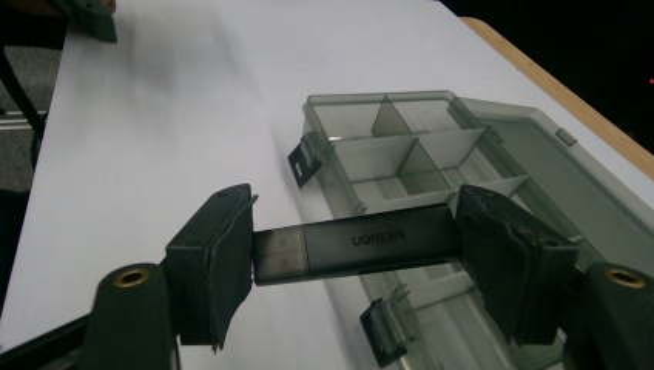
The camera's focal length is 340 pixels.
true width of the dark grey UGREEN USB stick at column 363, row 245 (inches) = 0.6
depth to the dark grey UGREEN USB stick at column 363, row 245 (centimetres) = 8.5
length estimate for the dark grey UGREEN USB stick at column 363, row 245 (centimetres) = 5.2
